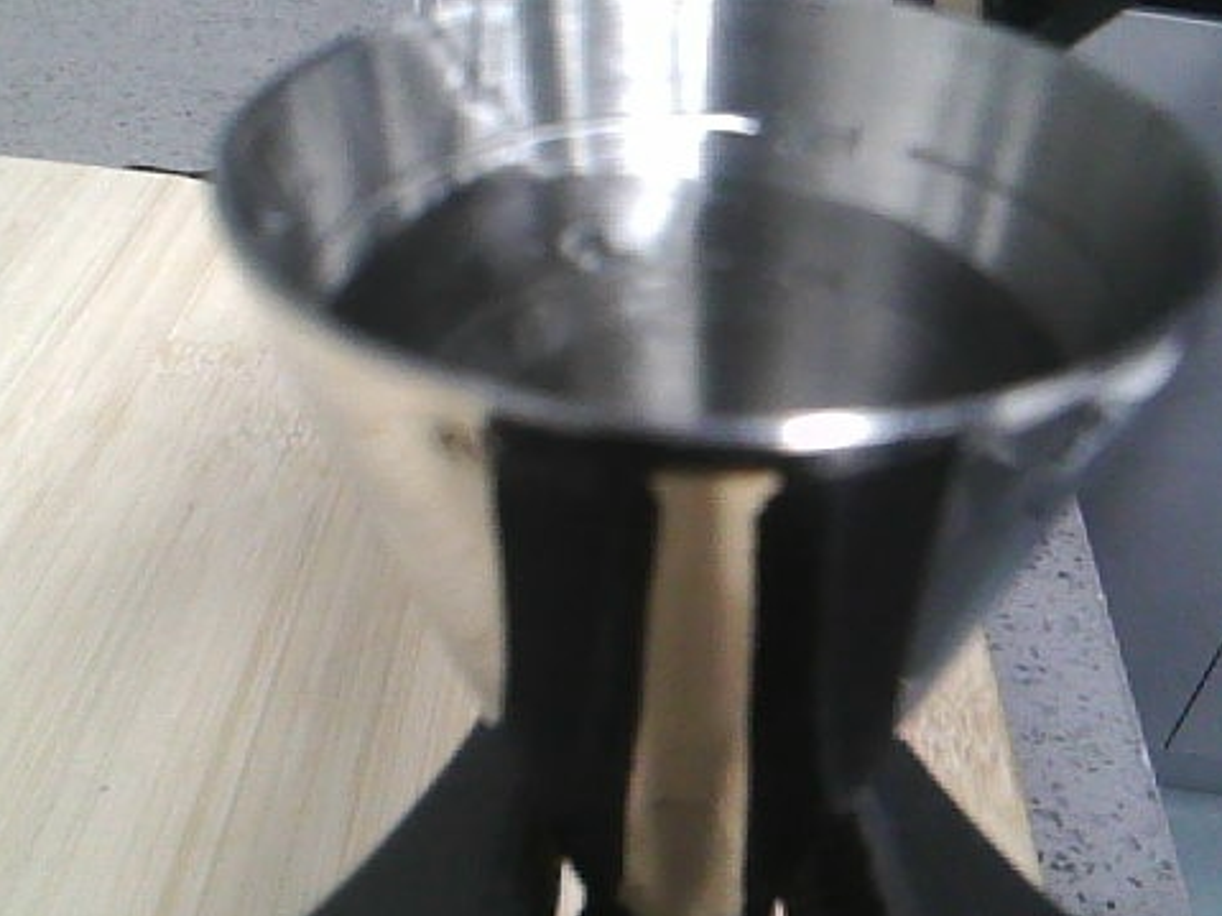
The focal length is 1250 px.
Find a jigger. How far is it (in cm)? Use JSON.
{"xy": [713, 312], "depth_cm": 9.4}
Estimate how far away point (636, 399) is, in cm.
8.8
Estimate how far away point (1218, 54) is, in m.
0.736
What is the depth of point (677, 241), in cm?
9.5
